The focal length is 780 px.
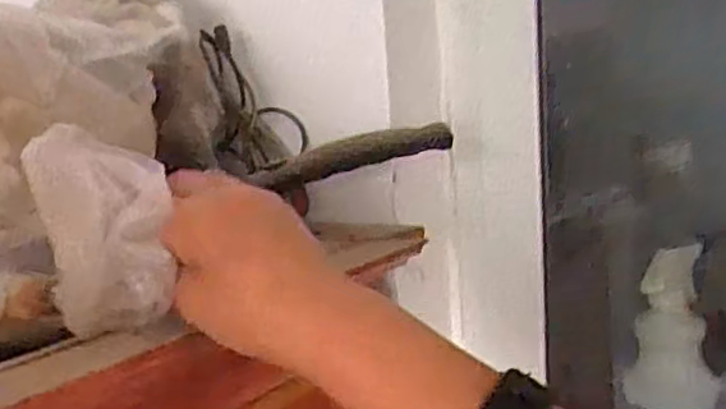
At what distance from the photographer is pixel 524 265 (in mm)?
654

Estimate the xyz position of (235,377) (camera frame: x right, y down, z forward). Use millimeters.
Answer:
(-76, 103, 462)

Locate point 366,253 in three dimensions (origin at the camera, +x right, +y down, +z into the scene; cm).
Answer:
(0.2, 3.6, 57.0)

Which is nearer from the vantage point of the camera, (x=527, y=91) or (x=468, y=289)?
(x=527, y=91)

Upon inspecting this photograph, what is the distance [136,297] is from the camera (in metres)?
0.363

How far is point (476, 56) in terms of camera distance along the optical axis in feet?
2.114

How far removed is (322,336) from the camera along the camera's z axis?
0.349m

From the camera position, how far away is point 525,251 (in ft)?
2.135

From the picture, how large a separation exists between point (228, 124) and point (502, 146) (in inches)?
8.95

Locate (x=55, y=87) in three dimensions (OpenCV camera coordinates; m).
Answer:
(-0.174, -0.066, 0.439)

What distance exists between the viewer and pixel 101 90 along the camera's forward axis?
1.500ft

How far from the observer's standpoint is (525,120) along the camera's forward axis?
2.071 feet

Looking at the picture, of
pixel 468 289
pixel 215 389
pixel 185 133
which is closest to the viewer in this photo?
pixel 215 389

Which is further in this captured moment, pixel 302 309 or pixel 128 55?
pixel 128 55

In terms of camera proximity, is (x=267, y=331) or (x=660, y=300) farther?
(x=660, y=300)

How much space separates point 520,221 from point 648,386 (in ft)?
0.700

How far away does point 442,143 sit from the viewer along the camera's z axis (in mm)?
569

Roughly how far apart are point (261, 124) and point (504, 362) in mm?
293

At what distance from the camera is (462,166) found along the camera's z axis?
26.43 inches

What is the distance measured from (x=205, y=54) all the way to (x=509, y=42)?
24.4 centimetres

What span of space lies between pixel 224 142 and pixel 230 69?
0.059 m

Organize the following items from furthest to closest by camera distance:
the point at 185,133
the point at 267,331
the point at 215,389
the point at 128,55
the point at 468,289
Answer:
the point at 468,289
the point at 185,133
the point at 128,55
the point at 215,389
the point at 267,331

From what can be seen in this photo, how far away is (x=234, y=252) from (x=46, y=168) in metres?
0.095
